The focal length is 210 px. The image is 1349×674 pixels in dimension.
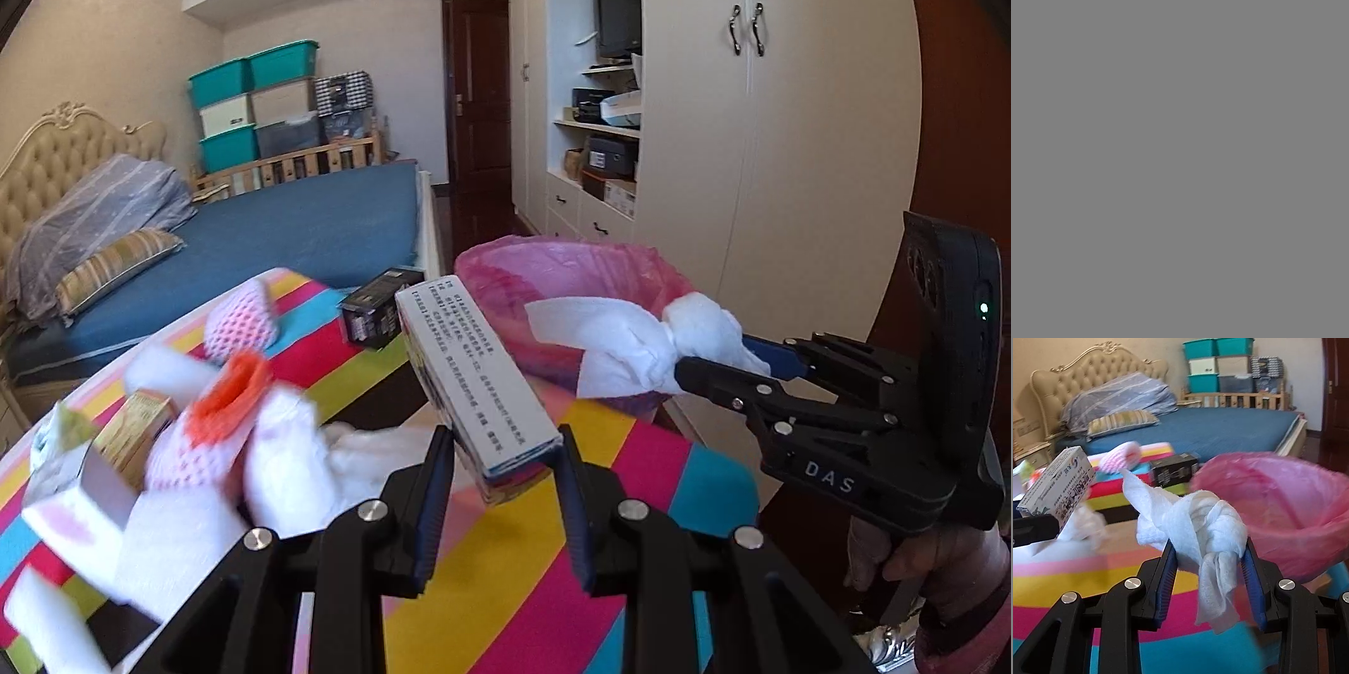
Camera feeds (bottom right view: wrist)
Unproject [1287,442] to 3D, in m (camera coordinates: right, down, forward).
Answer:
(0.674, -0.401, 1.197)

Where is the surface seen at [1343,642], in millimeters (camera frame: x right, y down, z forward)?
(51, 47, 44)

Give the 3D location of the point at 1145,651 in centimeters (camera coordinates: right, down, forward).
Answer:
(-3.1, 11.2, 13.7)

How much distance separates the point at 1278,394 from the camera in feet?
8.397

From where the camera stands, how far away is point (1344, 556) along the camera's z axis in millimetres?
185

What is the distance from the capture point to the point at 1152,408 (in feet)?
6.641

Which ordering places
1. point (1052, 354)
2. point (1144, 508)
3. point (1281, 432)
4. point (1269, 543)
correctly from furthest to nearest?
point (1052, 354) → point (1281, 432) → point (1269, 543) → point (1144, 508)

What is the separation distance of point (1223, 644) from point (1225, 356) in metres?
3.578

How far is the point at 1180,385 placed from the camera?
3.197 m

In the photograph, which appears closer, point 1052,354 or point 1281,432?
point 1281,432

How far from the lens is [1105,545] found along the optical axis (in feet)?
0.811

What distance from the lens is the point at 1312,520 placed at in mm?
324

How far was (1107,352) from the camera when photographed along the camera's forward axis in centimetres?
196.5

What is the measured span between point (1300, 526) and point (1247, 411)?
1744mm

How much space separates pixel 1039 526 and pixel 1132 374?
2.416m

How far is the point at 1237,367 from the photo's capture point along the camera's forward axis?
2.686m

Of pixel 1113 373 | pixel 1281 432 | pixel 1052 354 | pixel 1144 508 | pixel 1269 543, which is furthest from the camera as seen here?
pixel 1113 373

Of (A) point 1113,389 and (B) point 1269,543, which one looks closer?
(B) point 1269,543

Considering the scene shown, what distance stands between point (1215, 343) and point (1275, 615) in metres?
3.743

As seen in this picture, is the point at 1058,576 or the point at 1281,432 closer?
the point at 1058,576

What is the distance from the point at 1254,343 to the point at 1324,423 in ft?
6.444

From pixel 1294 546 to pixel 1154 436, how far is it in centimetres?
118.5

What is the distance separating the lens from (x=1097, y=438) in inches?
56.21
